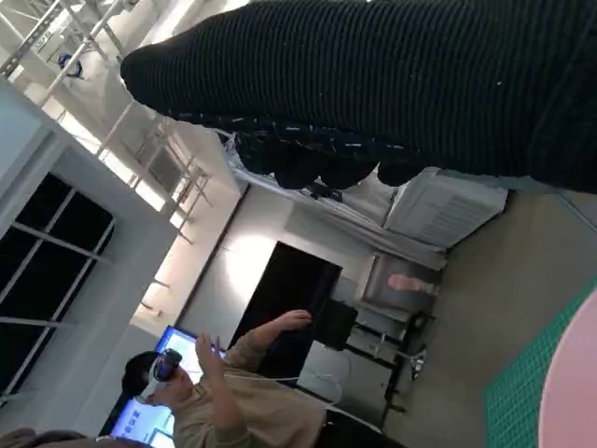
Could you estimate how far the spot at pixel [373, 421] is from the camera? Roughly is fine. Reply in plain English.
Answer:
The spot at pixel [373, 421] is at a depth of 359 cm.
